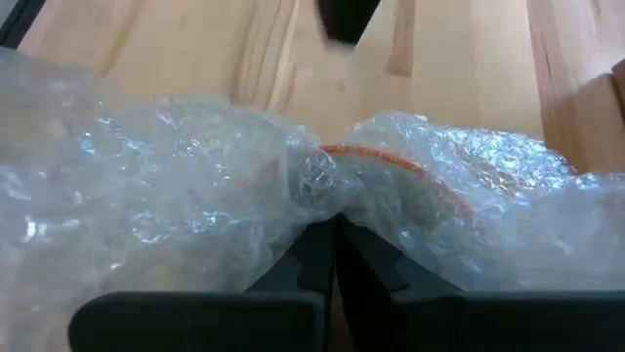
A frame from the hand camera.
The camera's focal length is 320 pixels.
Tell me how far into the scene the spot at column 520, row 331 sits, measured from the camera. 36 mm
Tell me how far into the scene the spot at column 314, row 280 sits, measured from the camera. 62 mm
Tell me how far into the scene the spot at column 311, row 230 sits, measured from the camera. 89 mm
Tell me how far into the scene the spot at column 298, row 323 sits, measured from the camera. 35 mm
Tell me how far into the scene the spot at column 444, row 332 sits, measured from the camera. 39 mm
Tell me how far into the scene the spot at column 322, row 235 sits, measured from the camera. 85 mm
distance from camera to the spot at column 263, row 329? 36 mm
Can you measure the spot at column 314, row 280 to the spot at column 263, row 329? 27 mm
